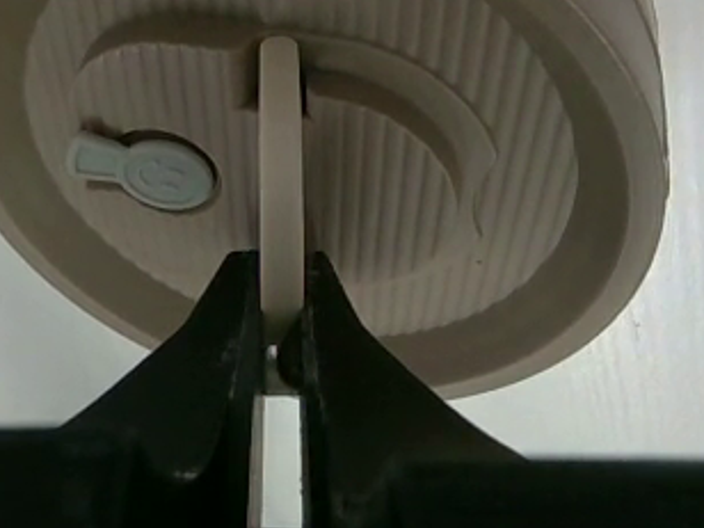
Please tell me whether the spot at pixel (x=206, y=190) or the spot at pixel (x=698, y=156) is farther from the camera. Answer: the spot at pixel (x=698, y=156)
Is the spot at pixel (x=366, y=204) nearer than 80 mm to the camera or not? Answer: no
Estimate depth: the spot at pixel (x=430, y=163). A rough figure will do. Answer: 133 mm
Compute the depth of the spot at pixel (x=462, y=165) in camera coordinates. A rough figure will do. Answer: 137 mm
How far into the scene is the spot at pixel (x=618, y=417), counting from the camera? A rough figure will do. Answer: 291 mm
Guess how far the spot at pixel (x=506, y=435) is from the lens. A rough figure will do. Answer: 308 mm
